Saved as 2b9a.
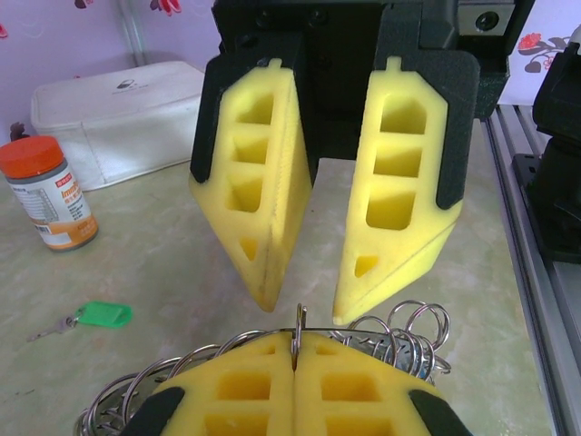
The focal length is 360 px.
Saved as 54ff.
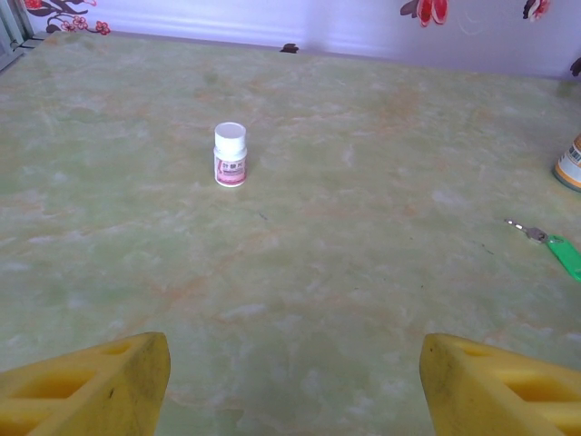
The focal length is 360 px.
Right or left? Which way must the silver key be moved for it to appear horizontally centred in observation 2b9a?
right
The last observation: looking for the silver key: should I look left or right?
right
